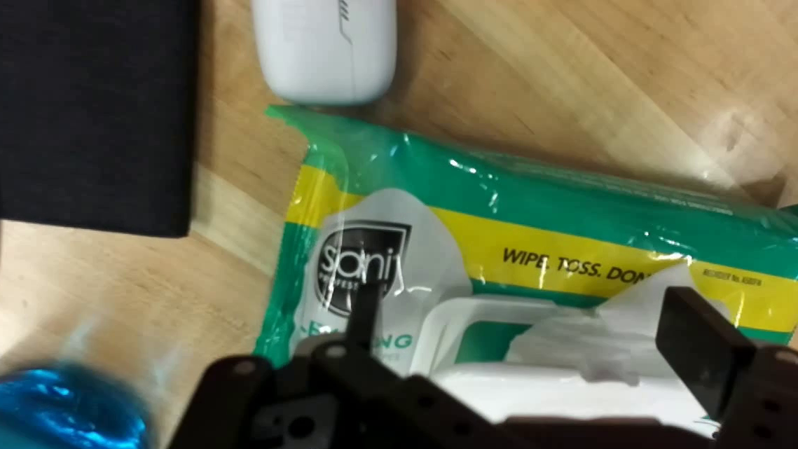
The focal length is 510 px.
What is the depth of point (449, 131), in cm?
21.1
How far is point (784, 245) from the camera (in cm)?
19.7
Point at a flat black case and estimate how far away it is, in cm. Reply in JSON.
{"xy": [93, 119], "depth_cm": 18.1}
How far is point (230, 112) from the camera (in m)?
0.20
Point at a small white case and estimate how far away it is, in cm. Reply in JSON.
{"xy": [327, 49], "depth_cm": 16.7}
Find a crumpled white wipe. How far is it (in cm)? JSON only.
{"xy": [597, 336], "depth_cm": 17.7}
